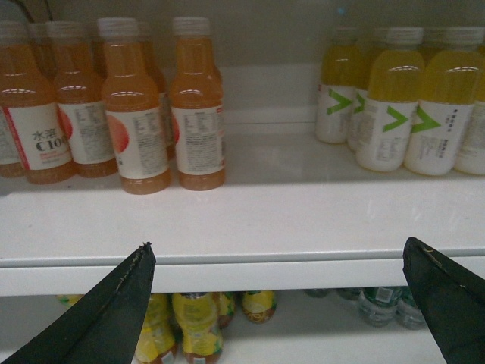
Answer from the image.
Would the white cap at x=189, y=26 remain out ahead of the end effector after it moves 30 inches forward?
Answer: no
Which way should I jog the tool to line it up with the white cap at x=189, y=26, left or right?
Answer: From what I can see, left.
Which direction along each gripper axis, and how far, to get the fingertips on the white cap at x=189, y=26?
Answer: The gripper should go 2.8 inches to the left, 2.2 inches up and 11.4 inches forward.
